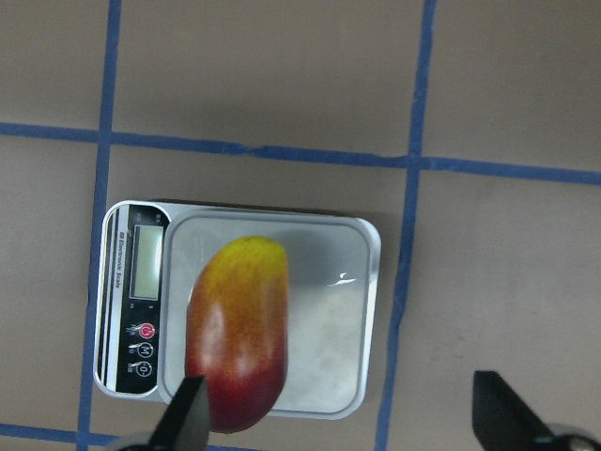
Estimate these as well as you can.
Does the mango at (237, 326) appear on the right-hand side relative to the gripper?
No
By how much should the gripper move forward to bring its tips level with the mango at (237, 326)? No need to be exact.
Approx. 3 inches
